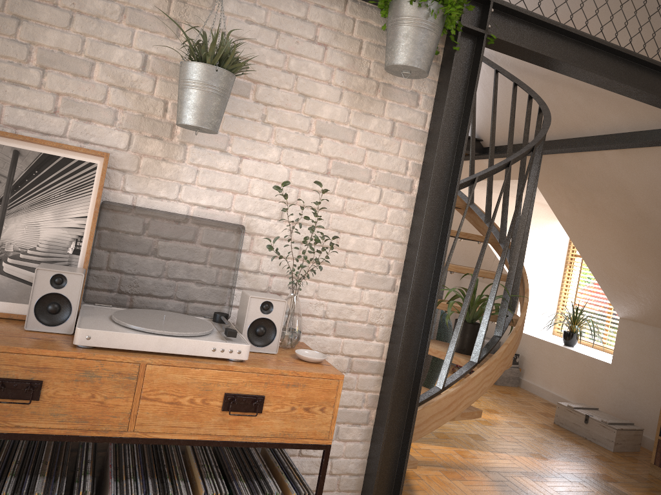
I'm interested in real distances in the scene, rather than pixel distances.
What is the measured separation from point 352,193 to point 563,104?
2.58 m

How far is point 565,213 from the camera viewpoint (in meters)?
5.13

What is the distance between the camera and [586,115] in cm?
409

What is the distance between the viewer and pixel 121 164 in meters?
2.01

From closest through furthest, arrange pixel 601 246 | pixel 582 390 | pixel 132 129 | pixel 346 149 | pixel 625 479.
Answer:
pixel 132 129
pixel 346 149
pixel 625 479
pixel 601 246
pixel 582 390

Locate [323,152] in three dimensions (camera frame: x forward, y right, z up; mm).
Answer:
(2277, -27, 282)

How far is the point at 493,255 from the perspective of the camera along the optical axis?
270 inches

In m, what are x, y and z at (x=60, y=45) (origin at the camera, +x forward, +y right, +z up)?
(1.92, -0.91, 0.60)

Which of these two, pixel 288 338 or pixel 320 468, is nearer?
pixel 320 468

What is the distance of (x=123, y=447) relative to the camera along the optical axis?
1.96 metres

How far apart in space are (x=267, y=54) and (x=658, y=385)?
484 centimetres

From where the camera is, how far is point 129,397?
1.63 metres

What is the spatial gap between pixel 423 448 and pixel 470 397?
4.93 feet

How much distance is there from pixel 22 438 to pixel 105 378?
253 millimetres

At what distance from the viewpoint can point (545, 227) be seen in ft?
23.2

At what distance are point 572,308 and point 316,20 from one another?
17.3 feet

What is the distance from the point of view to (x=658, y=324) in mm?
5197

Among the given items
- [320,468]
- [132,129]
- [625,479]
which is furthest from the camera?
[625,479]

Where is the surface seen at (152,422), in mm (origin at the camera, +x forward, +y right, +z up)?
(1652, -516, -576)

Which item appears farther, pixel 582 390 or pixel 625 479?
pixel 582 390

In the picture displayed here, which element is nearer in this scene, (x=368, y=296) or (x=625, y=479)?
(x=368, y=296)

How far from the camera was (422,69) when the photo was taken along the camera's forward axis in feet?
6.99

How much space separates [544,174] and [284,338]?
3.64 m
